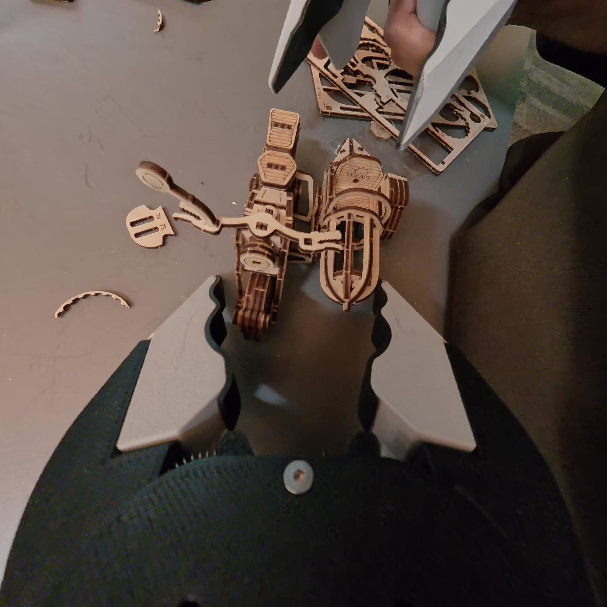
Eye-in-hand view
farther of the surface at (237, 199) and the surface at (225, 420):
the surface at (237, 199)
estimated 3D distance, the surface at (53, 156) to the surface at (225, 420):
19.1 centimetres
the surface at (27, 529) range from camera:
4.6 centimetres
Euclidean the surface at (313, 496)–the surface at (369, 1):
23.6 centimetres
